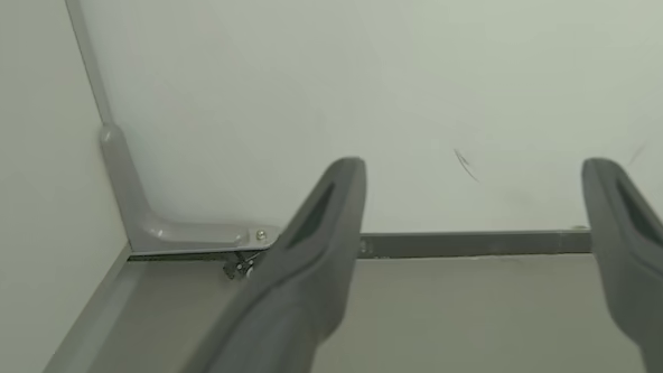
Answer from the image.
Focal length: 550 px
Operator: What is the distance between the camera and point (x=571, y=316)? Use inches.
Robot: 31.5 in
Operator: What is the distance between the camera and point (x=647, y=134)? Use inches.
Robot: 30.2 in
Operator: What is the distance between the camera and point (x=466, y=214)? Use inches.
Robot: 35.7 in
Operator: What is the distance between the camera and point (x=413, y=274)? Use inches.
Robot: 36.5 in
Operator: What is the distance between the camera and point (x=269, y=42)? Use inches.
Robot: 31.6 in
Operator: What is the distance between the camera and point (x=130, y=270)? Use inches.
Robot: 39.0 in
